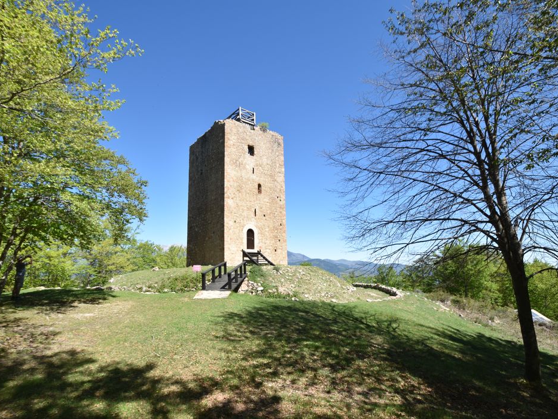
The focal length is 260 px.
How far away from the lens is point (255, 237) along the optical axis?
19.2 m

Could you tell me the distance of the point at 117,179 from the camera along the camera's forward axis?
10.7 metres

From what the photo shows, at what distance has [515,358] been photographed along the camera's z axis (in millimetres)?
8696

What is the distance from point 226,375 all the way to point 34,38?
8.55m

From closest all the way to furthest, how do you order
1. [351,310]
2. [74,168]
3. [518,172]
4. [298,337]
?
[518,172] < [298,337] < [74,168] < [351,310]

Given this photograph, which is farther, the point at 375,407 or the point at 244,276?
the point at 244,276

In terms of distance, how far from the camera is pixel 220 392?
4.09 metres

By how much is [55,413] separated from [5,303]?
8.92 meters

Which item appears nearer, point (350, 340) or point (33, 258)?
point (350, 340)

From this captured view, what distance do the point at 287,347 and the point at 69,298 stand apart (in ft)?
32.9

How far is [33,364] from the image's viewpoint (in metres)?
4.57

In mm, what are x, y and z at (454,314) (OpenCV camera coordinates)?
(10083, 6040, 15477)

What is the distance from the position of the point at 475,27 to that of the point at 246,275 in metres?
12.9

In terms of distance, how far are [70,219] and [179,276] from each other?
6.71m

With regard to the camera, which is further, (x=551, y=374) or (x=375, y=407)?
(x=551, y=374)

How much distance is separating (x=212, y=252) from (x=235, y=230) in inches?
93.4

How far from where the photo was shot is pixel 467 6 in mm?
5524

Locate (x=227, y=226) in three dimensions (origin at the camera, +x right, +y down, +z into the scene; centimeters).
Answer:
(-358, 116, 1786)

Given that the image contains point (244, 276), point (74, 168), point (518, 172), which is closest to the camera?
point (518, 172)

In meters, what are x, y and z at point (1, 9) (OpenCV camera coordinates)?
(-6.55, -4.72, 5.92)

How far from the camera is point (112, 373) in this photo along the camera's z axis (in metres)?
4.44

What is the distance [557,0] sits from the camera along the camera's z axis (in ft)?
13.8

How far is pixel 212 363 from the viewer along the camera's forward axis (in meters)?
5.12
